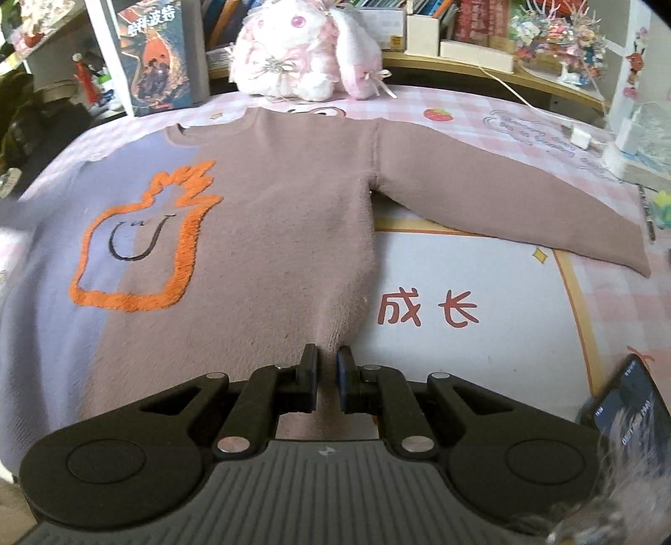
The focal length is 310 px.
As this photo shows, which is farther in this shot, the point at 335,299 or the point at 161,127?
the point at 161,127

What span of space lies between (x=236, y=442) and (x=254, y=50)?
477 millimetres

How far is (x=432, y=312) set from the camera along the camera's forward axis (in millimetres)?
181

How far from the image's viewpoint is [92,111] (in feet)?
1.820

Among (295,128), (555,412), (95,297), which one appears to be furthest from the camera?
(295,128)

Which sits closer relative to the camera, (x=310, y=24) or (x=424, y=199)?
(x=424, y=199)

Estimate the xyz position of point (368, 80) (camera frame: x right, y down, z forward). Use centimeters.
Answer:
(5.6, -25.3, 33.7)

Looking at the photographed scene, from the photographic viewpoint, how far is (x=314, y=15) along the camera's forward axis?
290 millimetres

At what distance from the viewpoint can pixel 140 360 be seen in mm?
151

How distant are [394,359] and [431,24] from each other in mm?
490

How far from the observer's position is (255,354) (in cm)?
15.3

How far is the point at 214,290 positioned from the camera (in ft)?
0.582

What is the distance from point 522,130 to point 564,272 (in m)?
0.239

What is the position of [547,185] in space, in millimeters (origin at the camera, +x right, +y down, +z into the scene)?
(170, -71, 185)

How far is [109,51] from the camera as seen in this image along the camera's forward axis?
0.367 meters

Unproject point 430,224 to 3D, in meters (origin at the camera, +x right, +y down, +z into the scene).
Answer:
(0.075, -0.038, 0.210)

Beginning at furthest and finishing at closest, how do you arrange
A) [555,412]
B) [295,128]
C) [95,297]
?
[295,128] > [95,297] > [555,412]

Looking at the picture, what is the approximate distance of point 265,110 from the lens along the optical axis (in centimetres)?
31.7

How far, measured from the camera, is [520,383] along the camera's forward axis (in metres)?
0.147

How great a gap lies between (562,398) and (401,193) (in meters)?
0.172

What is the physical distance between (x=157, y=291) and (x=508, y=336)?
22.0 cm

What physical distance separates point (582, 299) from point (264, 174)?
264 mm

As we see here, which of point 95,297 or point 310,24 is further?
point 310,24
